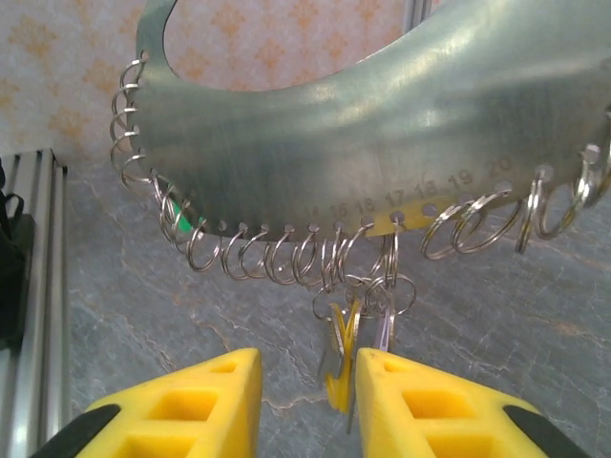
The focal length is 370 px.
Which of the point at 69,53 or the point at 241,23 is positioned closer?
the point at 69,53

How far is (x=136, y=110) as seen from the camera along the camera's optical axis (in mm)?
146

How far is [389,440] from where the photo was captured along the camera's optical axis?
0.198ft

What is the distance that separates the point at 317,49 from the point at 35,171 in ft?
1.726

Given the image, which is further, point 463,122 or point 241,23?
point 241,23

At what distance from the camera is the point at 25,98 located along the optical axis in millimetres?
548

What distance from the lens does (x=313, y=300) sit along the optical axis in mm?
321

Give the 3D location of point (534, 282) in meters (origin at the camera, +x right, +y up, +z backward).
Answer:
(0.207, -0.053, -0.341)

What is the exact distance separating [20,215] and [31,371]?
0.235 m

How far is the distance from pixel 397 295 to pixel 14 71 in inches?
23.74

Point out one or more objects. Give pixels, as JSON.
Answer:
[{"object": "keys", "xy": [341, 348]}]

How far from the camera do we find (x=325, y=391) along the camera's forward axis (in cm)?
26.2

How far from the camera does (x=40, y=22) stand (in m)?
0.511

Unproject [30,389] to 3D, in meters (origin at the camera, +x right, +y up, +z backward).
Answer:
(-0.203, -0.119, -0.268)

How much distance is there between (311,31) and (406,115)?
0.684 meters

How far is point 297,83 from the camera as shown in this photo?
742 mm

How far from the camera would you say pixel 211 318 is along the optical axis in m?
0.316
